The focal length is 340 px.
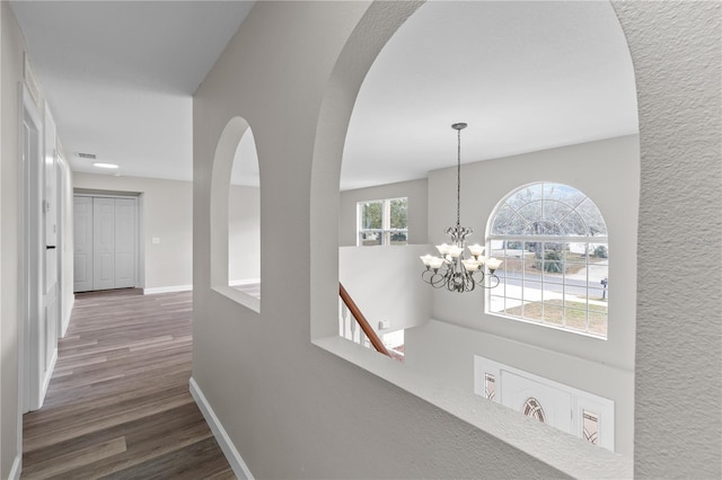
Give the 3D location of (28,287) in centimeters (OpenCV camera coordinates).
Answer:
(-218, 31, 226)

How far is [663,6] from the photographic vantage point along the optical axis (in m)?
0.47

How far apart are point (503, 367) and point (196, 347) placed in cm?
404

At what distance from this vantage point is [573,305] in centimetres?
445

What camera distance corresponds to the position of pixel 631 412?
389cm

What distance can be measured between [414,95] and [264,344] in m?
2.13

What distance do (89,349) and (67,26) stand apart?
332 cm

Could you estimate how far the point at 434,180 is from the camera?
584 cm

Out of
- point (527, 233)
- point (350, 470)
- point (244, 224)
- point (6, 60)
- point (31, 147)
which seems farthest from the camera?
point (244, 224)

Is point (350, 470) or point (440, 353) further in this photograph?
point (440, 353)

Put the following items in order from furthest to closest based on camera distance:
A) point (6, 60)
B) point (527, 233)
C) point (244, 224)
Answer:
1. point (244, 224)
2. point (527, 233)
3. point (6, 60)

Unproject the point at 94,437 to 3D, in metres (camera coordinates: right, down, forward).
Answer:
(-1.73, 1.28, 2.23)

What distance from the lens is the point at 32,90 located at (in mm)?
2254

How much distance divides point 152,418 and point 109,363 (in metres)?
1.41

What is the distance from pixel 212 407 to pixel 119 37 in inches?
95.1

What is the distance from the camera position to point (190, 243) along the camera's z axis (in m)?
7.50

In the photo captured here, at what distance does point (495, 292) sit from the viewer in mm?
5219

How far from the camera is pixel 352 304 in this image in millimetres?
2141

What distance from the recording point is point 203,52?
2.18 metres

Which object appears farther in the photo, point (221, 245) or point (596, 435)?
point (596, 435)

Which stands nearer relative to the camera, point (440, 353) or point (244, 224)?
point (440, 353)

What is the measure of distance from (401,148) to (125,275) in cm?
662

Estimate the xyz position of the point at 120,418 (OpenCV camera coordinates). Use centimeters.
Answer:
(-172, 128, 245)
